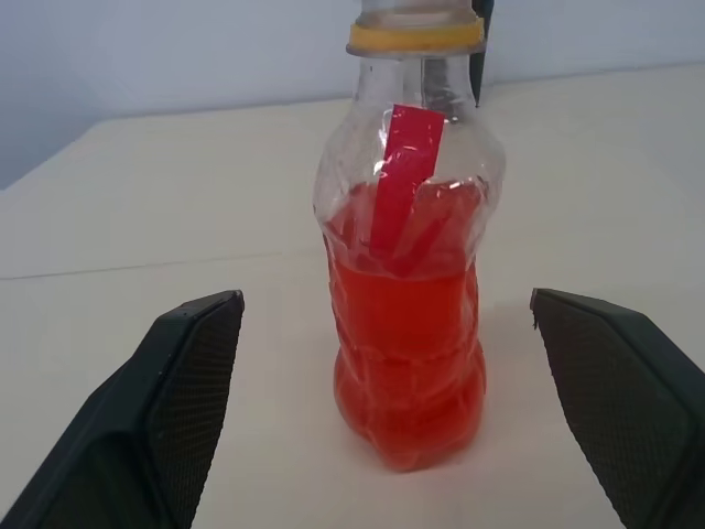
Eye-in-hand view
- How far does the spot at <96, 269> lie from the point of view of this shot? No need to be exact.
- about 290 mm
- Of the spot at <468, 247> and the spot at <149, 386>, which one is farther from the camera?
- the spot at <468, 247>
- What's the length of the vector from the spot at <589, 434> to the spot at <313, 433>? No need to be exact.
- about 116 mm
